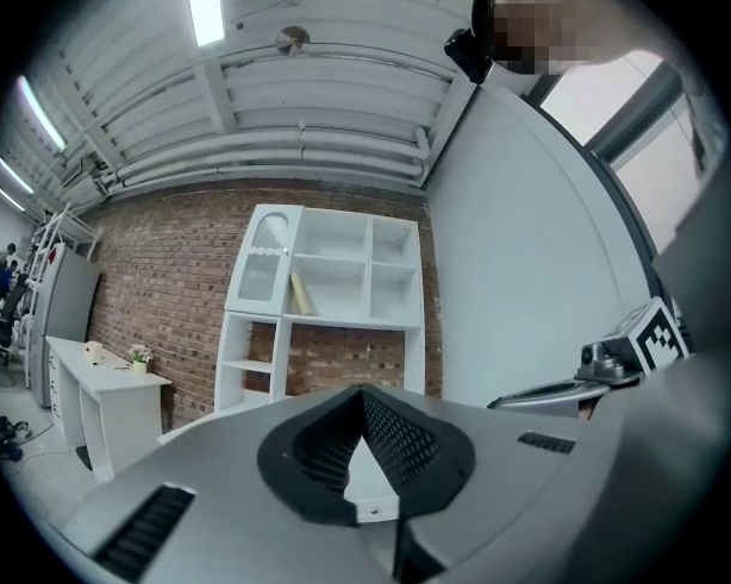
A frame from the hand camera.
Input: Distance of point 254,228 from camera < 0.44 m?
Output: nope
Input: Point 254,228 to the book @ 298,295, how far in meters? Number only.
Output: 0.474
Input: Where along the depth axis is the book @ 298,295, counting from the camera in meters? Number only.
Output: 0.840
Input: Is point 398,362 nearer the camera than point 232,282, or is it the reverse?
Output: point 232,282
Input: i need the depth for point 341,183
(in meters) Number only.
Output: 1.487
